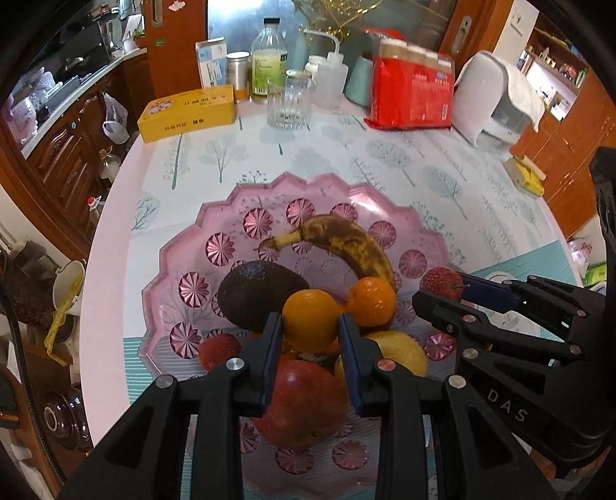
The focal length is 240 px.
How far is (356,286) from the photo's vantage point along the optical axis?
18.0 cm

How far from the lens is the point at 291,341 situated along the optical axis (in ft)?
0.396

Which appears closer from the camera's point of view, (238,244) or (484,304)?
(484,304)

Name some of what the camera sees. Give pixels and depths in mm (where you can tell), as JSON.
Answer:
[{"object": "pink scalloped plate", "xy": [185, 246], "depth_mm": 178}, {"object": "dark avocado", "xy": [258, 296], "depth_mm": 169}, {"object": "glass tumbler", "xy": [289, 104]}, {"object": "yellow box", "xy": [189, 112], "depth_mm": 312}, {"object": "spotted banana", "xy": [347, 239], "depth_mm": 208}, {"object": "yellow pear", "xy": [400, 352], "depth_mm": 150}]

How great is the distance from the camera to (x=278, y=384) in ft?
0.423

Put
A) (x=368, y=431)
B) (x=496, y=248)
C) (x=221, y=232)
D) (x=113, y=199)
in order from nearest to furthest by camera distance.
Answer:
(x=368, y=431), (x=221, y=232), (x=113, y=199), (x=496, y=248)

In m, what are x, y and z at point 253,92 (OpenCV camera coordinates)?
(-0.110, -0.347, 0.389)

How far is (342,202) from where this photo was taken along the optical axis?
229 mm

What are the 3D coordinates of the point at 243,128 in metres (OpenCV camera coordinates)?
(-0.111, -0.233, 0.359)

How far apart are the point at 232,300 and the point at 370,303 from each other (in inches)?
4.00

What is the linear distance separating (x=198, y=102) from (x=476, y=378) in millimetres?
481

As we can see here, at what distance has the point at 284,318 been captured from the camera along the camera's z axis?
12.0 centimetres

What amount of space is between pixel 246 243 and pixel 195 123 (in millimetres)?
293

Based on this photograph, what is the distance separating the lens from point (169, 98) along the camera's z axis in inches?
12.81

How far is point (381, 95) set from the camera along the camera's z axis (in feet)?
1.159

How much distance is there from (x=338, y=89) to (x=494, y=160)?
0.505 metres

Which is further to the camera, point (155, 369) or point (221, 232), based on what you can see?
point (221, 232)

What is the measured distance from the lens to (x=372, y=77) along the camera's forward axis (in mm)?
382
